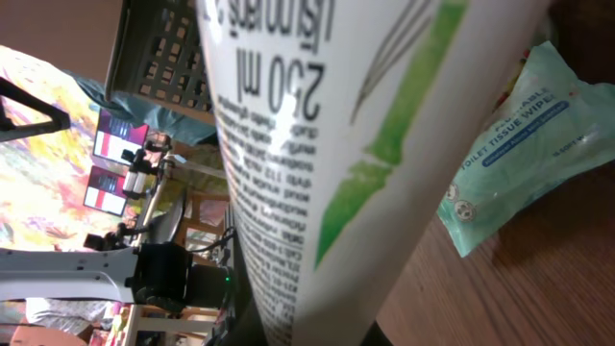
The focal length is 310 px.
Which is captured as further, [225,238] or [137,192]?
[137,192]

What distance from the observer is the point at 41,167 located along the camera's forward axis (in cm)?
233.4

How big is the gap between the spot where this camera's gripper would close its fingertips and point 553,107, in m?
0.160

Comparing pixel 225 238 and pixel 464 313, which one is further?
pixel 225 238

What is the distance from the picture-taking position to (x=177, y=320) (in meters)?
1.576

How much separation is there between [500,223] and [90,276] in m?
0.475

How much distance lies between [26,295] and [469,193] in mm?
536

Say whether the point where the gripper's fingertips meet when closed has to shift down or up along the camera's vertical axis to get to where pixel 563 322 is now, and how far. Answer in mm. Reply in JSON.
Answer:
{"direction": "down", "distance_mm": 46}

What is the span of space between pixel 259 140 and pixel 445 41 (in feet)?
0.087

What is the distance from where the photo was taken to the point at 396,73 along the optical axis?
3.7 cm

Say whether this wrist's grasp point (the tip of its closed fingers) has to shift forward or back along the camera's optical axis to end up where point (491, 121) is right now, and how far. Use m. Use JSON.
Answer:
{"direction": "forward", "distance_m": 0.093}

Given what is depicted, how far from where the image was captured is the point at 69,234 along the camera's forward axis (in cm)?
268.8

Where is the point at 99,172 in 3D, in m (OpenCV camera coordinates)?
(-1.573, 0.001, 2.370)

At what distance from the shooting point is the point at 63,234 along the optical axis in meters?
2.673

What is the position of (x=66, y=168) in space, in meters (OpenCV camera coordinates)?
(-1.838, -0.029, 2.386)

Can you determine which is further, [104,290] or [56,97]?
[56,97]

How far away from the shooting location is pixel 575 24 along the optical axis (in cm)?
20.6

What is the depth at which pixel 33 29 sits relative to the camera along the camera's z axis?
708mm

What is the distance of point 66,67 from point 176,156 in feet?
4.700

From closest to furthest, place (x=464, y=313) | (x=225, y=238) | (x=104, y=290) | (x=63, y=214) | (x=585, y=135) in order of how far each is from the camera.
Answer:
(x=585, y=135)
(x=464, y=313)
(x=104, y=290)
(x=225, y=238)
(x=63, y=214)

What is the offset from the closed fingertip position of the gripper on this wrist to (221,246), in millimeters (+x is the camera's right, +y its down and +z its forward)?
(-162, 109, 512)

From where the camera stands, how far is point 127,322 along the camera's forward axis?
1.393 m

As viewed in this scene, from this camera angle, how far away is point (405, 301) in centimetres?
25.3

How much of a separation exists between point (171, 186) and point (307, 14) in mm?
2351

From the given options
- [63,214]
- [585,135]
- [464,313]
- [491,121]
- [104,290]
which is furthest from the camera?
[63,214]

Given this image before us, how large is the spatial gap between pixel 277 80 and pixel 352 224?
0.023 metres

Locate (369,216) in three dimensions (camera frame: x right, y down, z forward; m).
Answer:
(0.010, 0.007, 0.046)
